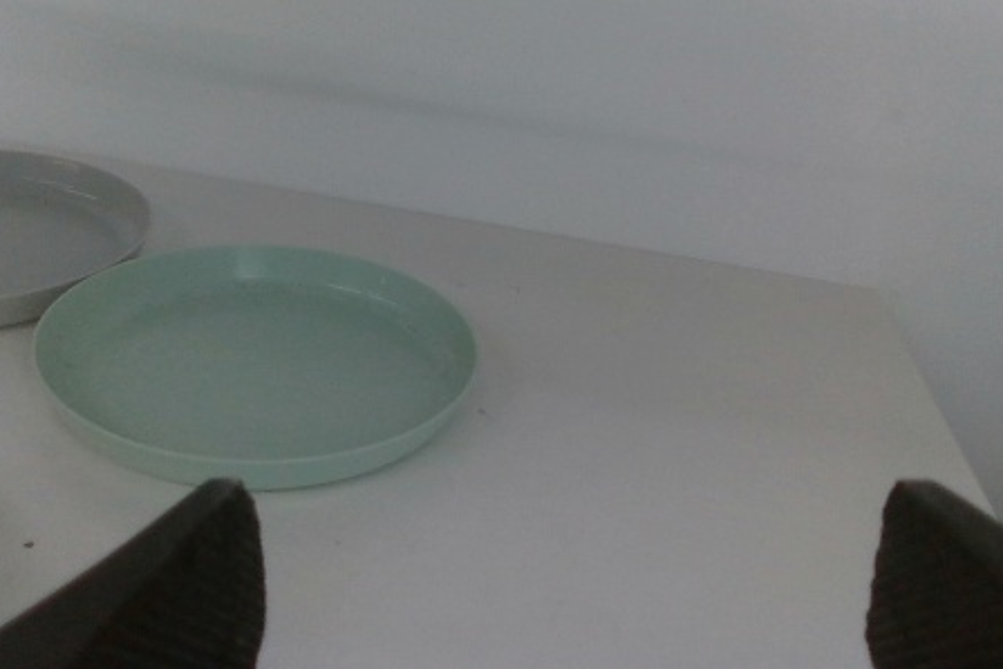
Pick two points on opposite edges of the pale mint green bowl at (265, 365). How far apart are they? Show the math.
True size ≈ 17.9 cm
Edges: (39, 368), (475, 368)
Size in pixels = 475 - 39 = 436 px
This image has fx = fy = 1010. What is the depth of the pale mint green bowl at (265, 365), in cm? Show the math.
Distance = focal length * true size / size in pixels = 1010 * 17.9 / 436 = 41.5 cm
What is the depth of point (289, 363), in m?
0.457
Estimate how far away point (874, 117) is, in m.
0.594
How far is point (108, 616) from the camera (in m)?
0.083
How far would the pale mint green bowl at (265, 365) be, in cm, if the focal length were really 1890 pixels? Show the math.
Distance = focal length * true size / size in pixels = 1890 * 17.9 / 436 = 77.6 cm
